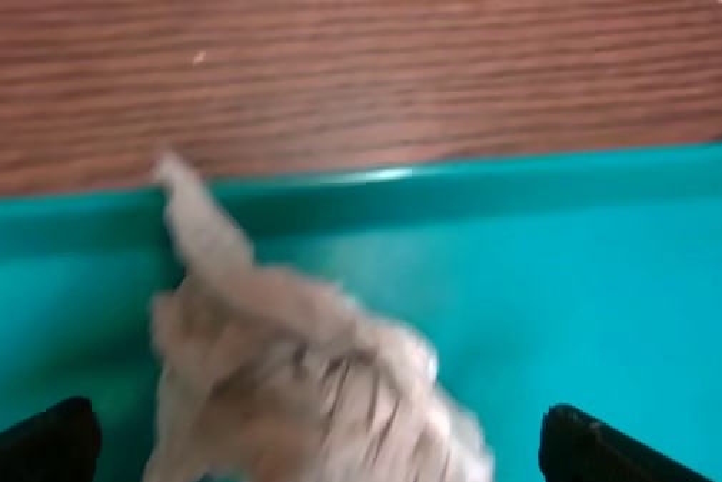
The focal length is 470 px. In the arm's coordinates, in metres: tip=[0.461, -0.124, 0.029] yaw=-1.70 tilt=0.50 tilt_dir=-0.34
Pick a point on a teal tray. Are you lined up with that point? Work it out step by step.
Teal tray: at (575, 266)
Going straight down, the gripper lands at: (317, 423)
Error right in the image ≈ 0.080 m
Error up in the image ≈ 0.033 m
Image right, in the arm's axes = (cos(yaw), sin(yaw)) = (cos(-1.70), sin(-1.70)) = (-0.129, -0.992)
Image up, in the arm's axes = (-sin(yaw), cos(yaw)) = (0.992, -0.129)
Move = error right × image right + error up × image up = 0.080 × (-0.129, -0.992) + 0.033 × (0.992, -0.129) = (0.022, -0.084) m
New position = tip + move = (0.461, -0.124) + (0.022, -0.084) = (0.483, -0.208) m
Length of the move = √(0.022² + (-0.084)²) = 0.087 m
Lined up (within 0.02 m)? 0.087 ≥ 0.02, so no
